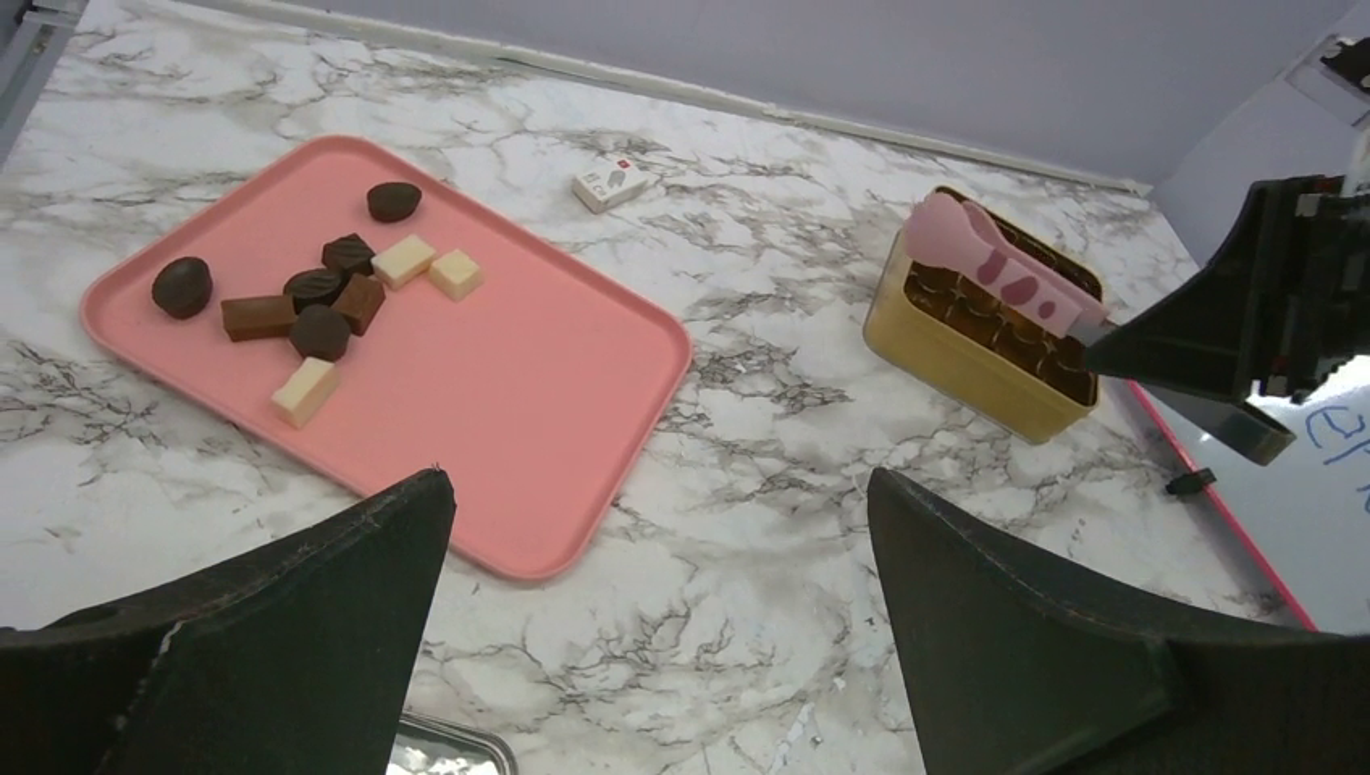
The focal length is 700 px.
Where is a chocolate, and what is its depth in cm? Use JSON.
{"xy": [183, 286], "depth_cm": 38.7}
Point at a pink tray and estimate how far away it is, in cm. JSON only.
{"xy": [506, 386], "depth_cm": 44.1}
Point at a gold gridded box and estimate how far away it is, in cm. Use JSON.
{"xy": [944, 331], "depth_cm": 52.9}
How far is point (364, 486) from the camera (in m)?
0.379
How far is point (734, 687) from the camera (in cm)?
39.1
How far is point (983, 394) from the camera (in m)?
0.559
